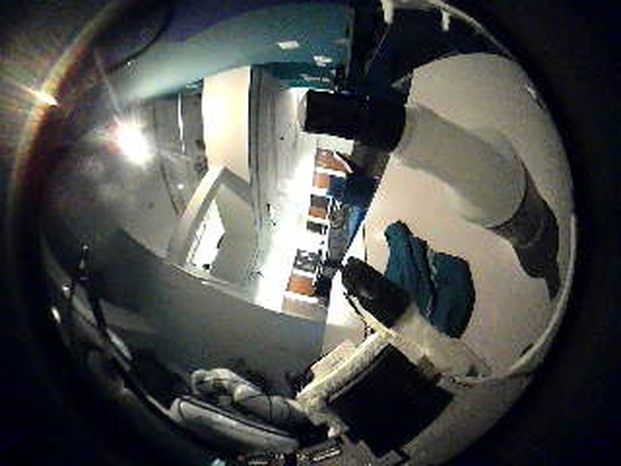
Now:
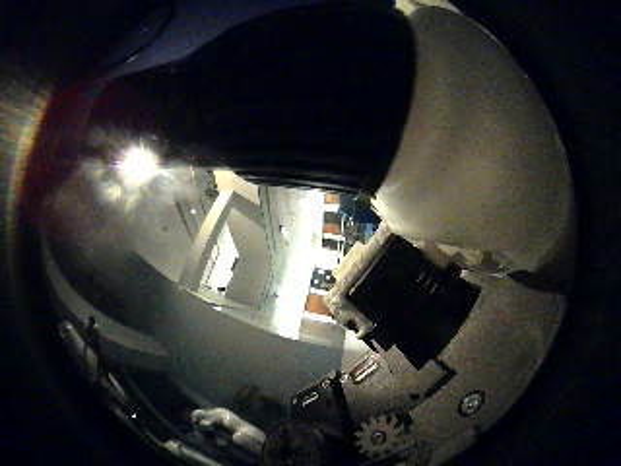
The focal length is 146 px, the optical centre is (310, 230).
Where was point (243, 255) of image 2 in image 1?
[229, 233]
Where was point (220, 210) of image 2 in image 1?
[208, 186]
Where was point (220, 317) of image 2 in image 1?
[205, 292]
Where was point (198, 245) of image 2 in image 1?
[185, 222]
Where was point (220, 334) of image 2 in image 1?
[206, 309]
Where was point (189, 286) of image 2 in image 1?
[175, 262]
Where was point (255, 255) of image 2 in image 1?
[241, 233]
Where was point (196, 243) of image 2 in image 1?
[183, 220]
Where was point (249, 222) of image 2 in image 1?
[237, 199]
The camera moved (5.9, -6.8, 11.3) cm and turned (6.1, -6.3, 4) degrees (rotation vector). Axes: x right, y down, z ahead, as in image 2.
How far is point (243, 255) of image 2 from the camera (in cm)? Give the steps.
Same point in image 1: (229, 233)
Lens distortion: too large to triangulate
Depth ≈ 389.2 cm
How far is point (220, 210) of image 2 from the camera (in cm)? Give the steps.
Same point in image 1: (208, 186)
Lens distortion: too large to triangulate
Depth ≈ 307.9 cm
